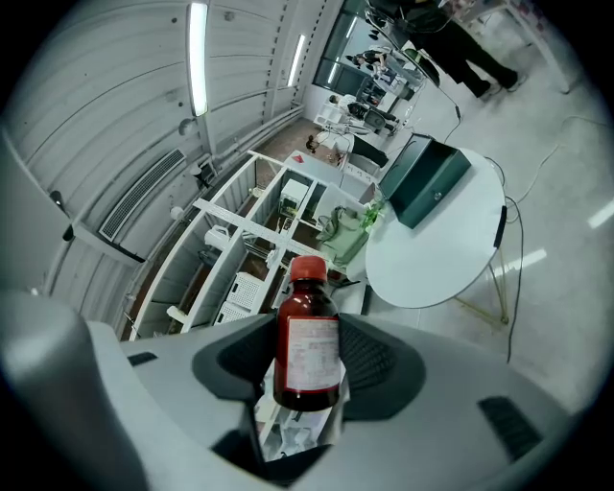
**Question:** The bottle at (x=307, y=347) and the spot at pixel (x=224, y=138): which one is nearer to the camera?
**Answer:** The bottle at (x=307, y=347).

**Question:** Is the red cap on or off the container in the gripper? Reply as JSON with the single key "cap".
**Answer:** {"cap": "on"}

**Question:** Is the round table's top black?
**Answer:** No, it's white.

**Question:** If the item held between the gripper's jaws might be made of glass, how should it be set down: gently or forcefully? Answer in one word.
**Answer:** Gently

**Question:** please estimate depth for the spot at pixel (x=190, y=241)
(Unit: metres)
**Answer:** Approximately 1.151 m.

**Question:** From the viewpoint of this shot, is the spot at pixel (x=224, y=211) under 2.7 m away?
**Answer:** Yes.

